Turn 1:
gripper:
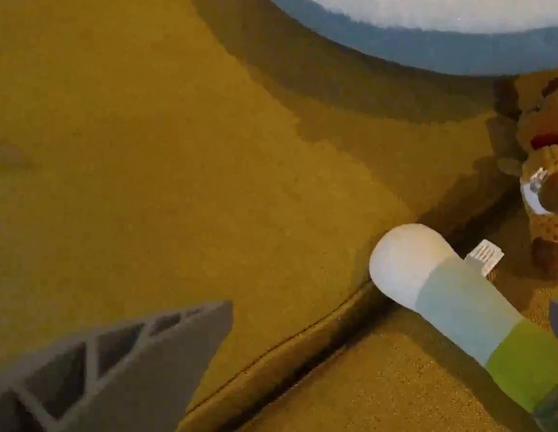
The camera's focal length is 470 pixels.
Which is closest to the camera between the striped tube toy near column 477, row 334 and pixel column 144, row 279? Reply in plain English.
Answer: Of the striped tube toy near column 477, row 334 and pixel column 144, row 279, the one in front from the camera's view is the striped tube toy near column 477, row 334.
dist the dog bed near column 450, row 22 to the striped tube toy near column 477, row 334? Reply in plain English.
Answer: The direct distance between the dog bed near column 450, row 22 and the striped tube toy near column 477, row 334 works out to 199 millimetres.
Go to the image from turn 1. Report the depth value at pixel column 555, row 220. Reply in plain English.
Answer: Along the camera's viewing axis, pixel column 555, row 220 is 296 millimetres out.
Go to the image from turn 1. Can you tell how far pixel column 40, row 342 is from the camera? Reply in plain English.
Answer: From where the picture was taken, pixel column 40, row 342 is about 302 millimetres away.
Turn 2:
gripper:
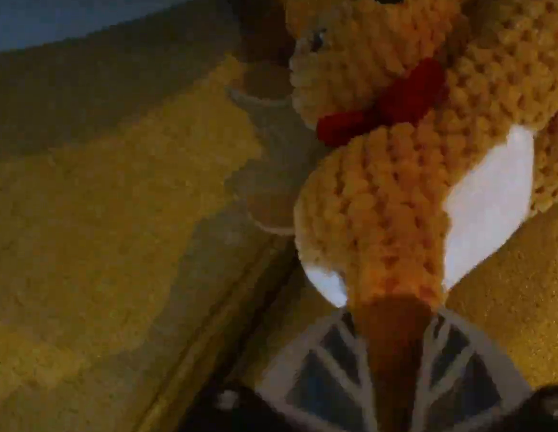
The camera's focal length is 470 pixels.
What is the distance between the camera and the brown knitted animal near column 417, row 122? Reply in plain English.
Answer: The z-distance from the camera to the brown knitted animal near column 417, row 122 is 128 millimetres.
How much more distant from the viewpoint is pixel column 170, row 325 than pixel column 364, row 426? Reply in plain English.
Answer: Taking pixel column 364, row 426 as the reference, pixel column 170, row 325 is farther away by 112 millimetres.
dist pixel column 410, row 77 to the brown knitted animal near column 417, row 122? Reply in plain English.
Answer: The segment joining pixel column 410, row 77 and the brown knitted animal near column 417, row 122 has a length of 16 millimetres.
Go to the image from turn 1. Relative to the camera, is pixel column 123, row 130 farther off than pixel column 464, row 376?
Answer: yes
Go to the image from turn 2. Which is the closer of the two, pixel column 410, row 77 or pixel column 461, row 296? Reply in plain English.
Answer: Between pixel column 410, row 77 and pixel column 461, row 296, the one more in the foreground is pixel column 410, row 77.
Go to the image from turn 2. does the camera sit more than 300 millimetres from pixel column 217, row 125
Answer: no
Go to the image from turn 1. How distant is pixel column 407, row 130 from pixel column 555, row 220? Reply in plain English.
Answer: Pixel column 407, row 130 lies at a distance from pixel column 555, row 220 of about 141 millimetres.
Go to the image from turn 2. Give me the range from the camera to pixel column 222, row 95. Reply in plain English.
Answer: Pixel column 222, row 95 appears at a camera distance of 196 millimetres.
